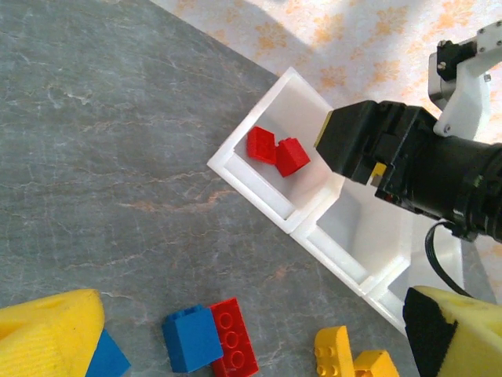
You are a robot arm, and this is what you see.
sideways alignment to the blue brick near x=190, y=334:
4.6 centimetres left.
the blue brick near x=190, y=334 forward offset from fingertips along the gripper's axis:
9.4 centimetres.
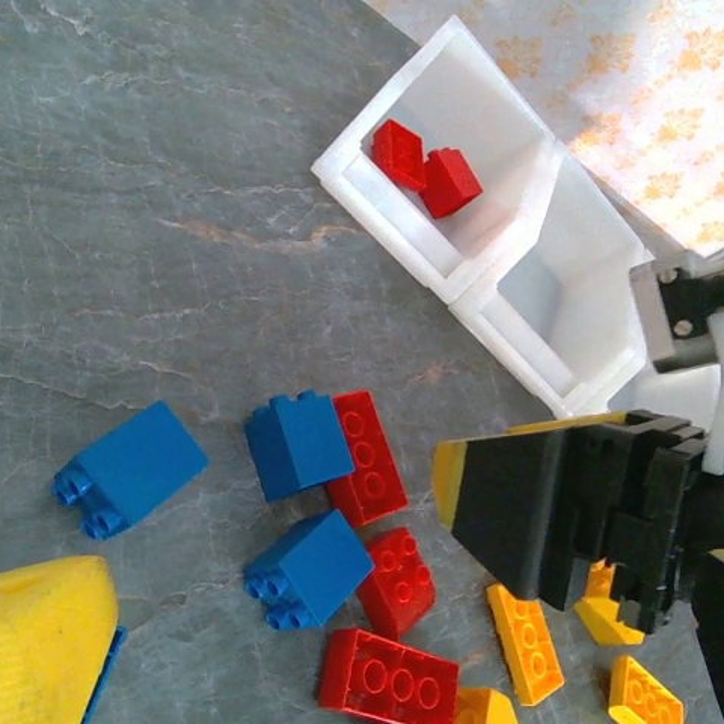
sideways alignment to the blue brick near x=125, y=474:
9.8 centimetres left.
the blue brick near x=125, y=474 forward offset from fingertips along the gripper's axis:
10.1 centimetres.
